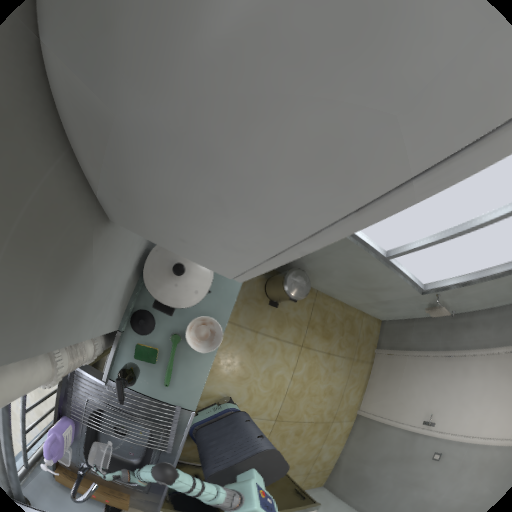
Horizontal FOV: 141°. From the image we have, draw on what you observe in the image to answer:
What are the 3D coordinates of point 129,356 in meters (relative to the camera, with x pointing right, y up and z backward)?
(-0.520, -0.413, -0.675)

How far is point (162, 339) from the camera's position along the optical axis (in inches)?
29.52

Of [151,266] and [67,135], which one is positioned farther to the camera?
[151,266]

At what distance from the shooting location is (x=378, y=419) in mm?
1572

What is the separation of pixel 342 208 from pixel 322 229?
3.4cm

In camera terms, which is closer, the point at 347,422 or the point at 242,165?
the point at 242,165

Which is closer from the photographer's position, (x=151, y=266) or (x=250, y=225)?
(x=250, y=225)

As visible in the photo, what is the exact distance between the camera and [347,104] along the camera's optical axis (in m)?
0.063

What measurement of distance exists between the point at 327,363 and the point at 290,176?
7.426ft

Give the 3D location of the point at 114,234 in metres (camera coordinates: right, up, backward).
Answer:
(-0.296, 0.045, -0.364)

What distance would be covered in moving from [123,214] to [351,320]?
2436 mm

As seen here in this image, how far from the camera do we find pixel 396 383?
1680 mm

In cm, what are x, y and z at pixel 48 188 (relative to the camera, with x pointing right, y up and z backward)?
(-21.8, 7.1, -13.1)

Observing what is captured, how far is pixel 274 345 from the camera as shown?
1.747 meters

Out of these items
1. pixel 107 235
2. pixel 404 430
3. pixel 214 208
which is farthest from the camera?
pixel 404 430

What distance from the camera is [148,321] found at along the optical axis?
740mm

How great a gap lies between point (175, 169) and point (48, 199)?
0.538 ft

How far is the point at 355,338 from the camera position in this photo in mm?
2120

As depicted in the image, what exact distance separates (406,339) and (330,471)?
6.659 feet

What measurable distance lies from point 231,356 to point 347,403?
63.46 inches

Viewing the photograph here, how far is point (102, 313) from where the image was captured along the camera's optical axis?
1.447 feet

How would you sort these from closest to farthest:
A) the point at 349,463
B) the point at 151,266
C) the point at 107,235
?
the point at 107,235 → the point at 151,266 → the point at 349,463

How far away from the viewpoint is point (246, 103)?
0.258 ft
